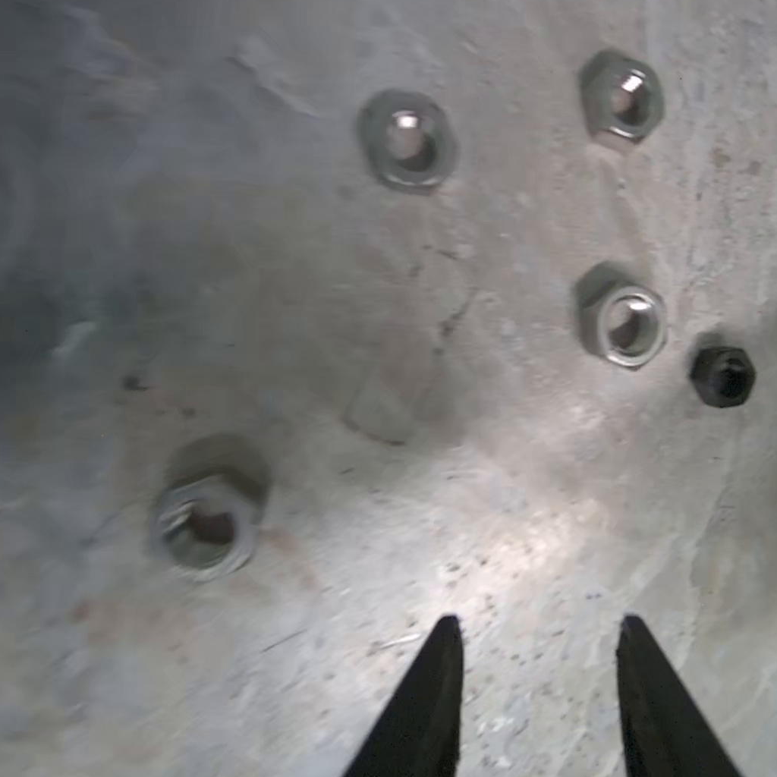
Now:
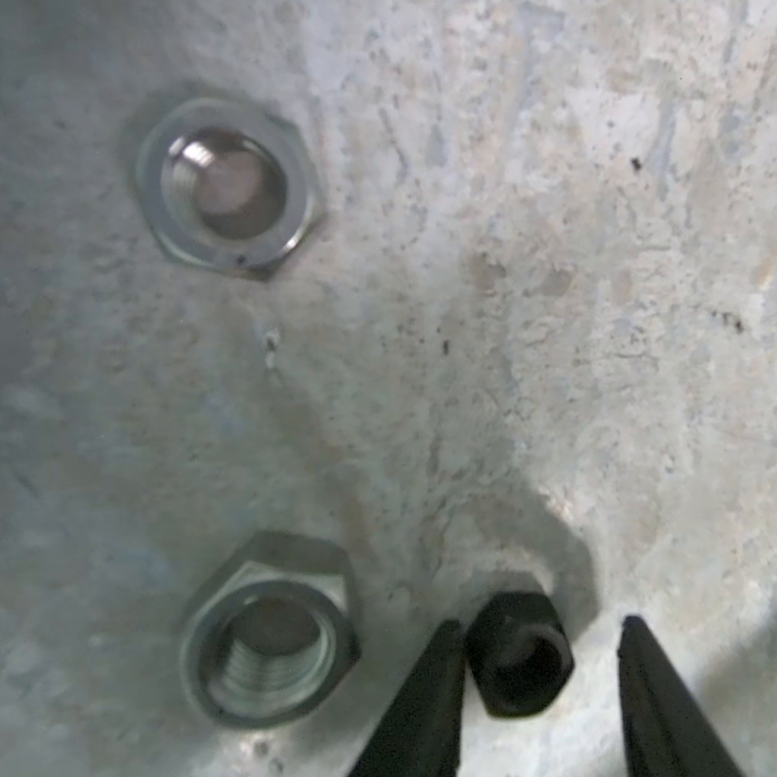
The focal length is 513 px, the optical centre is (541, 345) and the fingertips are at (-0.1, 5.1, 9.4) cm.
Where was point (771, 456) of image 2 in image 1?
out of view
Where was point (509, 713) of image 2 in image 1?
[720, 405]
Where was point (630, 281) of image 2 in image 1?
out of view
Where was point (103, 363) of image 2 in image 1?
[553, 184]
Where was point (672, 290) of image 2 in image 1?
out of view
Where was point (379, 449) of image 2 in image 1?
[665, 247]
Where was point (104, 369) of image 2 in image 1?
[553, 187]
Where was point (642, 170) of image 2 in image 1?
out of view
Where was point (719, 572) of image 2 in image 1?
out of view
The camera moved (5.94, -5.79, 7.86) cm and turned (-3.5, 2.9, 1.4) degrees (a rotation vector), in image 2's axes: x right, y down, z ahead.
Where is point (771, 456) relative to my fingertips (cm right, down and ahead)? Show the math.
Match in image 1: out of view, so can't triangulate
Estimated depth ≈ 11.6 cm
Right of the camera ≈ 5.2 cm
Down from the camera ≈ 2.3 cm
Offset = (right, down, depth) - fingertips = (5.2, 2.3, 11.6) - (-0.1, 5.1, 9.4) = (5.3, -2.8, 2.2) cm
Between the fingers? no
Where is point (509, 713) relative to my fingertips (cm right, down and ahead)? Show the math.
Match in image 1: (720, 405)
Lens distortion: small
Without the rotation = (720, 405) rotated by (3.5, -2.9, -1.4) degrees = (692, 369)
Parallax in y = 369 - 713 = -344 px
Pixels from centre = 369 - 345 = 24 px
Depth = (focal length × move down - pixels from centre × move ahead) / parallax = (513 × (-5.79) - 24 × 7.86) / (-344) = (-2970.27 - 188.64) / (-344) = -3158.91 / (-344) = 9.2 cm
Right of the camera ≈ -0.6 cm
Down from the camera ≈ 6.2 cm
Offset = (right, down, depth) - fingertips = (-0.6, 6.2, 9.2) - (-0.1, 5.1, 9.4) = (-0.5, 1.1, -0.2) cm
Between the fingers? yes
